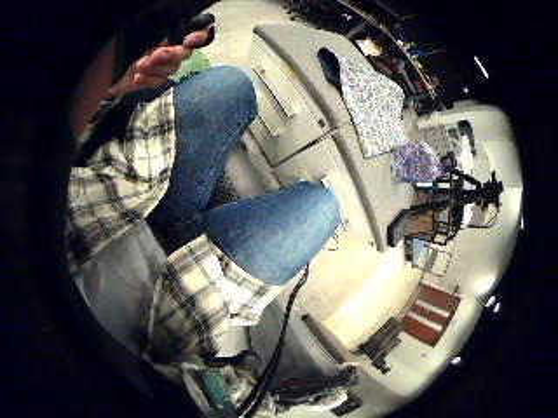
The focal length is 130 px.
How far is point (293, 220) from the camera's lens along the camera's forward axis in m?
0.236

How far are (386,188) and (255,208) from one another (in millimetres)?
338

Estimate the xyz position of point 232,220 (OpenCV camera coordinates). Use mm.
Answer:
(-88, 34, 221)

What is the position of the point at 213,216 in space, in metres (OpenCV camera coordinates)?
(-0.131, 0.030, 0.231)

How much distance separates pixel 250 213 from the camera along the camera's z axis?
0.754 feet

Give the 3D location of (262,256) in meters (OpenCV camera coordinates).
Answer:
(-0.033, 0.090, 0.202)

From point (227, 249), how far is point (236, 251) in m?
0.015

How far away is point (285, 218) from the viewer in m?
0.232

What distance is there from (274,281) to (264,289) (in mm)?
25

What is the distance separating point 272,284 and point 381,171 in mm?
363

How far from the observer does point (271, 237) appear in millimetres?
213

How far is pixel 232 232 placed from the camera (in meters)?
0.207

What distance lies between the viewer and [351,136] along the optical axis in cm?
25.5

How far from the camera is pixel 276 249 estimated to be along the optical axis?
21.1 cm

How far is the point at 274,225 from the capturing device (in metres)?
0.222

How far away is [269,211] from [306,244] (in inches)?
3.62

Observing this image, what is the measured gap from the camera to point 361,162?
0.267 m
